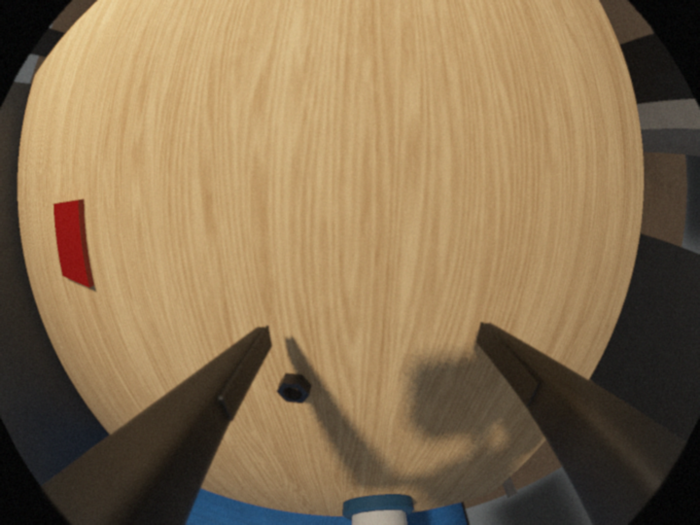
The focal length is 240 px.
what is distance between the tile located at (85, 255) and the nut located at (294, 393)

18.1cm

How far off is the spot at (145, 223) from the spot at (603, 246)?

28.3cm

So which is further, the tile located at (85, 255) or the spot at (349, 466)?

the spot at (349, 466)

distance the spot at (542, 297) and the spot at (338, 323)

11.7cm

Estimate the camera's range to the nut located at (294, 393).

11.8cm

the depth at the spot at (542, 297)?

10.5cm

